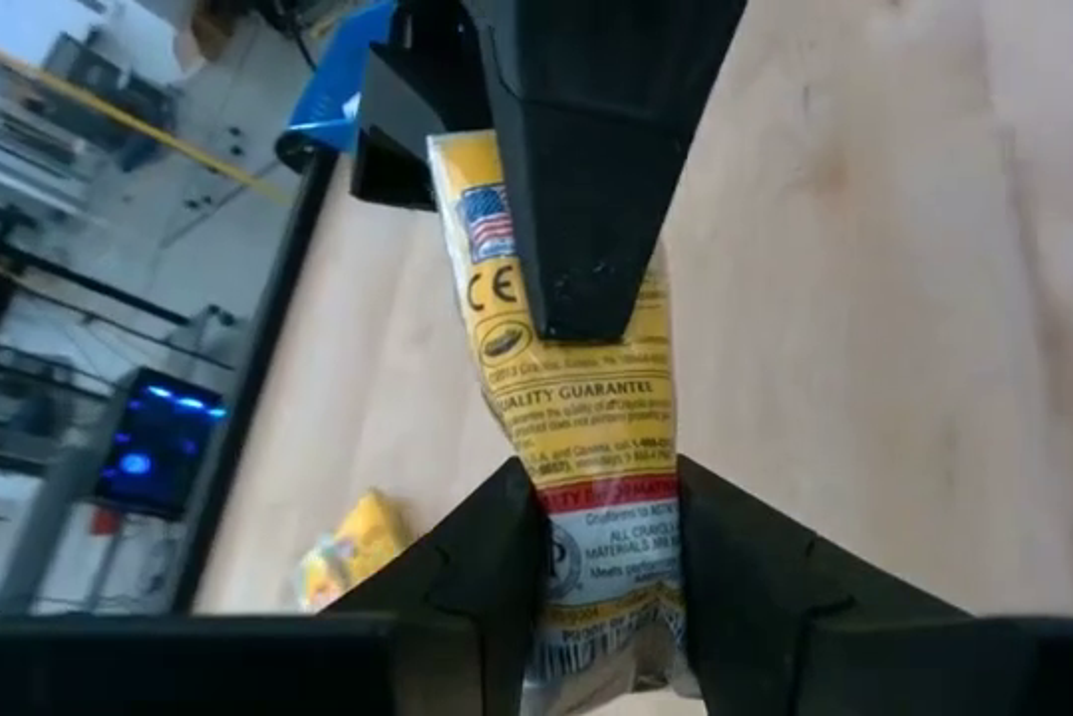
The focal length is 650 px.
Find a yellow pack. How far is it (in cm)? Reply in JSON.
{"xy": [579, 396], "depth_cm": 8.5}
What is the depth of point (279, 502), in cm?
41.7
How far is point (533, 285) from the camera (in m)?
0.09
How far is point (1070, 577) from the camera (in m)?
0.15
